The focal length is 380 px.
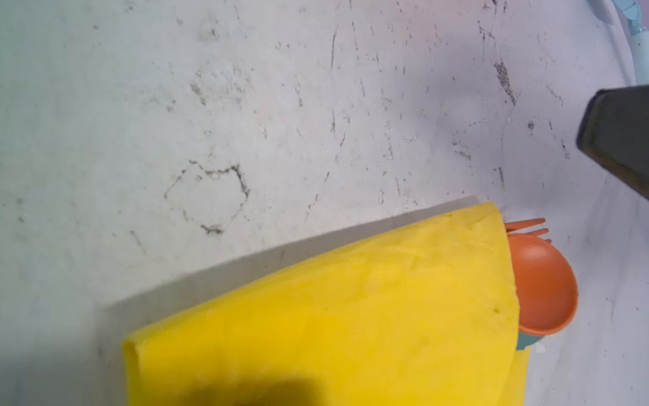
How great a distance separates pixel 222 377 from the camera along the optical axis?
0.288 ft

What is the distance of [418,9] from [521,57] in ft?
0.35

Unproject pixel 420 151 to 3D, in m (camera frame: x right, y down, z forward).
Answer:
(0.042, -0.021, 0.177)

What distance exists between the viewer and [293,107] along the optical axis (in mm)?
138

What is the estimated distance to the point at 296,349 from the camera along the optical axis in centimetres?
10.0

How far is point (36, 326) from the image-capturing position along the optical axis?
3.04 inches

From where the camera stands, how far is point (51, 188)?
0.281ft

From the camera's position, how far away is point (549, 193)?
24.6 centimetres

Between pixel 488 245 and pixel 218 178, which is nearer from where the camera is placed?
pixel 218 178

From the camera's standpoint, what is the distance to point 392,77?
179mm

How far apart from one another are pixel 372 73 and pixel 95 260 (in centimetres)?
12.9

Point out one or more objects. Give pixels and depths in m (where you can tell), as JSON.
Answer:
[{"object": "orange spoon", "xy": [541, 288], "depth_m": 0.176}, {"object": "orange fork tines", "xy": [524, 224]}]

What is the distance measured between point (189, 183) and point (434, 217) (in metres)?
0.10

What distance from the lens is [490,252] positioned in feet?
0.53

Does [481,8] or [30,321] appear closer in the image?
[30,321]

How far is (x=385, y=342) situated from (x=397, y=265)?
0.079 feet

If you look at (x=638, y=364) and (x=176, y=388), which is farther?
(x=638, y=364)

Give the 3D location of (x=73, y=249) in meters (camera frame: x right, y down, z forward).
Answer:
(-0.059, 0.010, 0.085)
